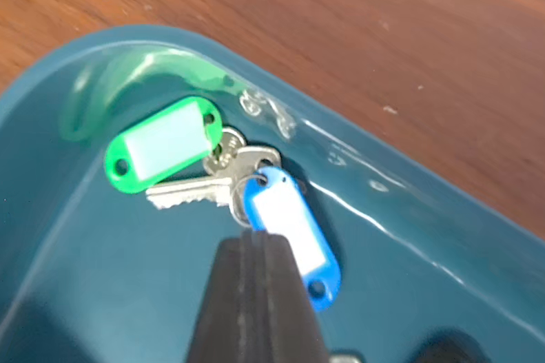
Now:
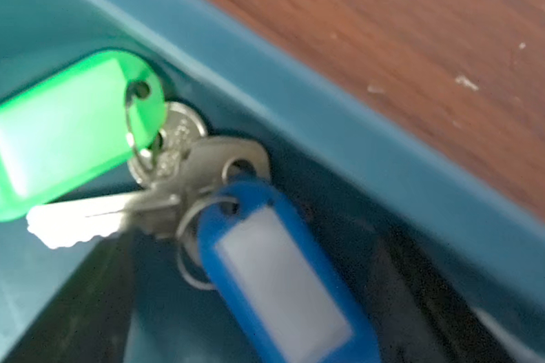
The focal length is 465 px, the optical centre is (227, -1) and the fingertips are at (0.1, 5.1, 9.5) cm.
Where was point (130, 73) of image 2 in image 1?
[203, 109]
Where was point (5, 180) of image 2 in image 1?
[133, 169]
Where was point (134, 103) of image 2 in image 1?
[207, 125]
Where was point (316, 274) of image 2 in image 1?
[308, 223]
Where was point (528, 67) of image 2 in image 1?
[424, 99]
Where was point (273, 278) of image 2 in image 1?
[286, 223]
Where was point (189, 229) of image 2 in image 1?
[237, 195]
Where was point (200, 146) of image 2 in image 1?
[241, 151]
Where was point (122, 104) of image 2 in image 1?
[201, 125]
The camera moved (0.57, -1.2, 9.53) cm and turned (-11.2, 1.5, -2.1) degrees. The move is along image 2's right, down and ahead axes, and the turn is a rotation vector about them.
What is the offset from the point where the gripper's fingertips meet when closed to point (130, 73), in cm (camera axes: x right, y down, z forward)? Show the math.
Same point in image 1: (203, 109)
Lens distortion: small
Without the rotation = (203, 109) rotated by (11.2, -1.5, 2.1) degrees = (189, 15)
Shift in x = 189 − 130 = 59 px
Pixels from centre = 189 − 227 = -38 px
Depth = (focal length × move right − pixels from centre × move ahead) ÷ shift = (465 × 0.57 − (-38) × 9.53) ÷ 59 = (265.05 − (-362.14)) ÷ 59 = 627.19 ÷ 59 = 10.6 cm
Right of the camera = (x − centre x) × depth ÷ focal length = (130 − 227) × 10.6 ÷ 465 = -2.2 cm
Down from the camera = (y − centre y) × depth ÷ focal length = (73 − (-1)) × 10.6 ÷ 465 = 1.7 cm
From the fingertips = (right, down, depth) − fingertips = (-2.2, 1.7, 10.6) − (0.1, 5.1, 9.5) = (-2.3, -3.4, 1.1) cm
Is that point where the fingertips would close? no
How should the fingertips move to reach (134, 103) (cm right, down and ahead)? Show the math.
Same point in image 1: (207, 125)
Lens distortion: small, but non-square pixels can throw off triangulation
Estimated depth ≈ 9.6 cm
Right of the camera ≈ -1.9 cm
Down from the camera ≈ 2.0 cm
From the fingertips = (right, down, depth) − fingertips = (-1.9, 2.0, 9.6) − (0.1, 5.1, 9.5) = (-2.0, -3.1, 0.1) cm
Is that point where the fingertips would close? no
